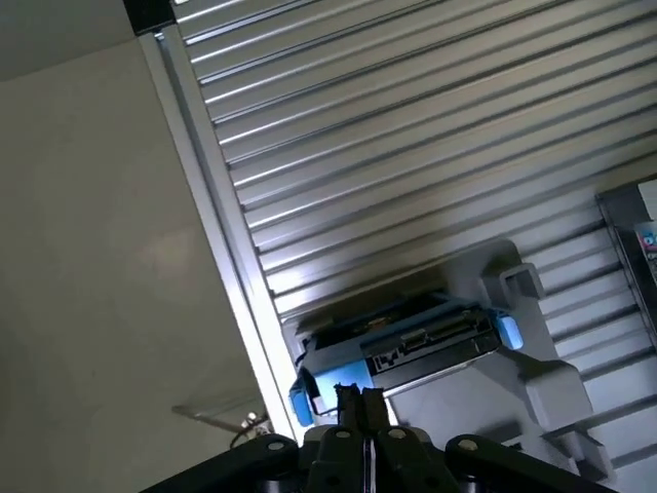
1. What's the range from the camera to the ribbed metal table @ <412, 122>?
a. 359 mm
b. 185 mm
a
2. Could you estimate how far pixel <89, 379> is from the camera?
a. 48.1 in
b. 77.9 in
a
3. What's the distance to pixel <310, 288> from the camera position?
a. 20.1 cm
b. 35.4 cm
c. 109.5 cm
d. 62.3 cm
b
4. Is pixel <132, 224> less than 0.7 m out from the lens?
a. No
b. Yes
a
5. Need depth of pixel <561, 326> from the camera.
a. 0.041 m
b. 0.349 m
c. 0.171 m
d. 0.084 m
b
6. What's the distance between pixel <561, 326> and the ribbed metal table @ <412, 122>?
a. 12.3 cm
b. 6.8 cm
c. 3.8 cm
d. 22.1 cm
d
